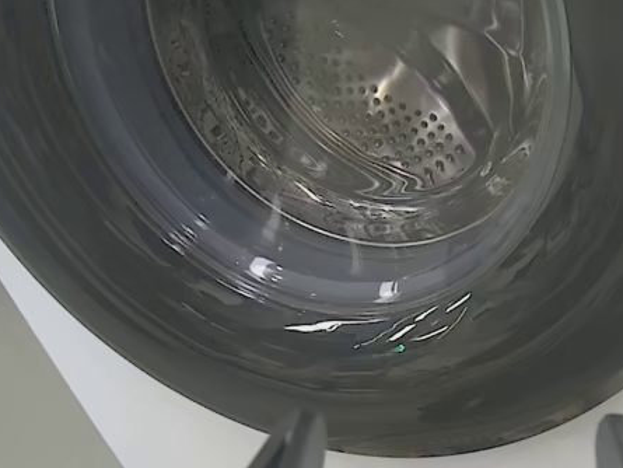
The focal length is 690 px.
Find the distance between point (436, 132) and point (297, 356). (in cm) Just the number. 17.4
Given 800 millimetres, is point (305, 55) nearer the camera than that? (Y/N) Y.
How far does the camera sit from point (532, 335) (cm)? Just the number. 38.3
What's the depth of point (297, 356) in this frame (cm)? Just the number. 47.5
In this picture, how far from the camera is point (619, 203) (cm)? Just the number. 33.5
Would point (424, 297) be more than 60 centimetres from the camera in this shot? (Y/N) N.
